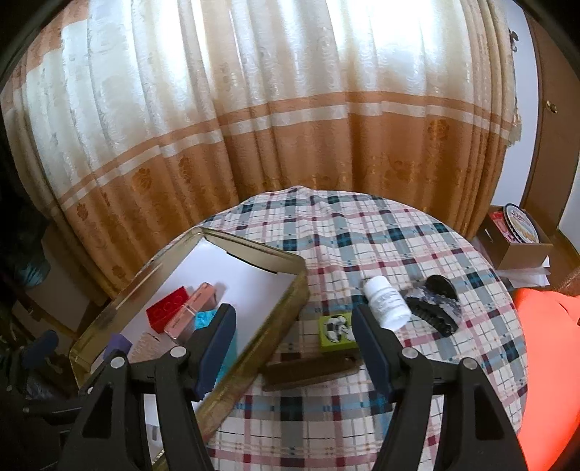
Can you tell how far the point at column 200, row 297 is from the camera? 21.8 centimetres.
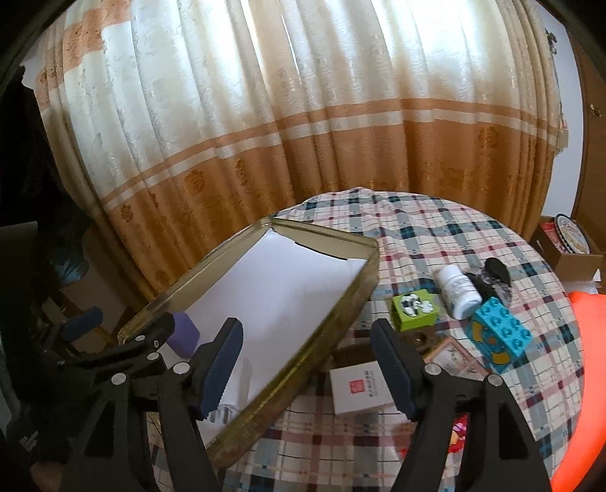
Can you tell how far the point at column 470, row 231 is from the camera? 29.1 centimetres.
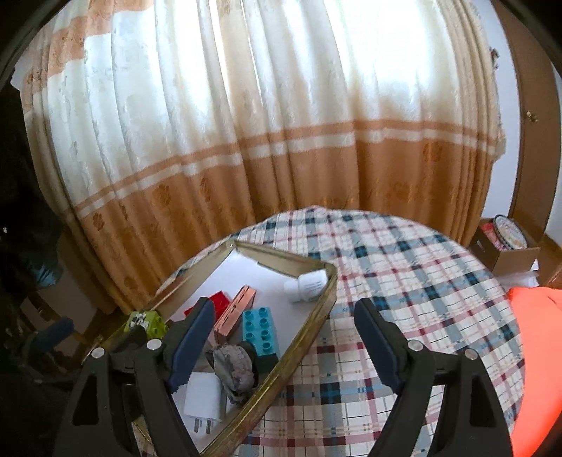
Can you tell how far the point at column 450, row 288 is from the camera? 23.8 centimetres.
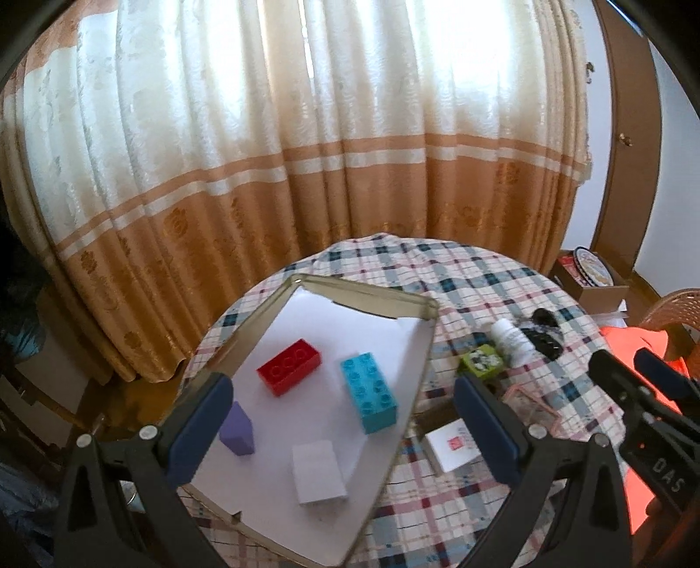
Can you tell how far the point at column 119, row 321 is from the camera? 71.6 centimetres.
